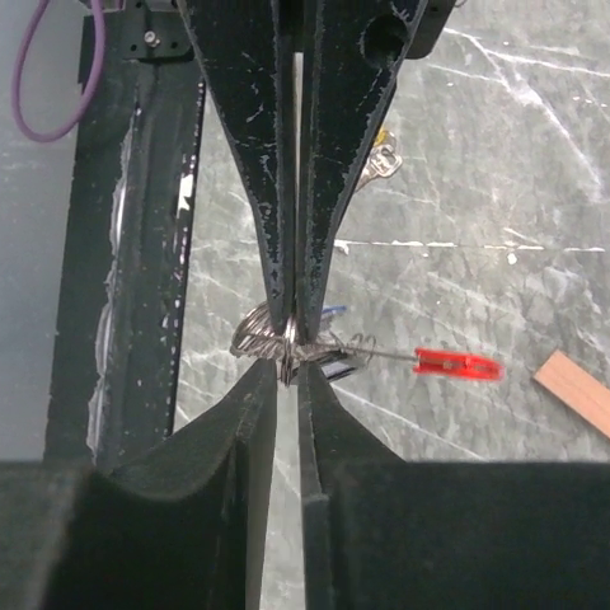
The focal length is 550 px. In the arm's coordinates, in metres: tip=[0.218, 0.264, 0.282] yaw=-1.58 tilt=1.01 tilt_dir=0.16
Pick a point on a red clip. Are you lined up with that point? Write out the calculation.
Red clip: at (440, 362)
Going straight down, the gripper lands at: (394, 368)
Error right in the picture ≈ 0.033 m
Error up in the picture ≈ 0.004 m
Picture right, in the arm's axes = (cos(yaw), sin(yaw)) = (cos(-1.58), sin(-1.58)) = (-0.009, -1.000)
Picture up, in the arm's axes = (-sin(yaw), cos(yaw)) = (1.000, -0.009)
Move = error right × picture right + error up × picture up = 0.033 × (-0.009, -1.000) + 0.004 × (1.000, -0.009) = (0.004, -0.033) m
Goal = tip + move = (0.218, 0.264) + (0.004, -0.033) = (0.222, 0.231) m
Distance to move = √(0.004² + (-0.033)²) = 0.033 m
Lined up (within 0.02 m)? 0.033 ≥ 0.02, so no
